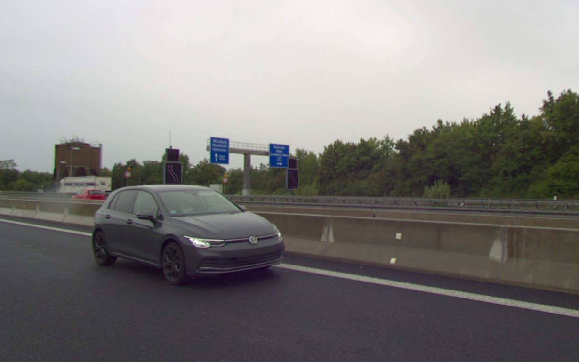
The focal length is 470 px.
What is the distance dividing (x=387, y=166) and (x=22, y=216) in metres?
56.9

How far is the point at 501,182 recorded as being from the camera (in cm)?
5180

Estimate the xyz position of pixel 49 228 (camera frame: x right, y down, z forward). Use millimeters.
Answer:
(-8713, 1677, 18340)

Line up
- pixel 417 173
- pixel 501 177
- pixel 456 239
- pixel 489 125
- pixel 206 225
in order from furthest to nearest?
pixel 417 173, pixel 489 125, pixel 501 177, pixel 206 225, pixel 456 239

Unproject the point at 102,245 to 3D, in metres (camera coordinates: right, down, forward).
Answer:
(-3.30, 1.11, 8.83)

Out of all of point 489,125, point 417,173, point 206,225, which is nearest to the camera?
point 206,225

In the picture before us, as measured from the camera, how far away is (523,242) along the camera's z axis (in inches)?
250

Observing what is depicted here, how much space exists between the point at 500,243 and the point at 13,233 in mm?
15561

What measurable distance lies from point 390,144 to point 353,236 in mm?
69709

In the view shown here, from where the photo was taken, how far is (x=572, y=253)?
582 centimetres

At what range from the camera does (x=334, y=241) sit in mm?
8988

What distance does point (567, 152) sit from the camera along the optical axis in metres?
45.6

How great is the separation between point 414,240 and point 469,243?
100 cm

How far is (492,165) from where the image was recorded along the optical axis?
54.8 m

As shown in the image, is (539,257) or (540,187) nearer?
(539,257)

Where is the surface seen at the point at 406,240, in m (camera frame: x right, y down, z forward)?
(1.97, 0.98, 7.75)

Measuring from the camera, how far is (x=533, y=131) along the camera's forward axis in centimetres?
4897

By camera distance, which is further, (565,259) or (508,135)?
(508,135)

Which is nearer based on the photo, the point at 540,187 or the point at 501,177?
the point at 540,187

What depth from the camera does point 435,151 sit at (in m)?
59.1

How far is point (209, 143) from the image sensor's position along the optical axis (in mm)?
63706

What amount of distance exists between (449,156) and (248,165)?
93.2 ft

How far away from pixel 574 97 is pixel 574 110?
2.68m
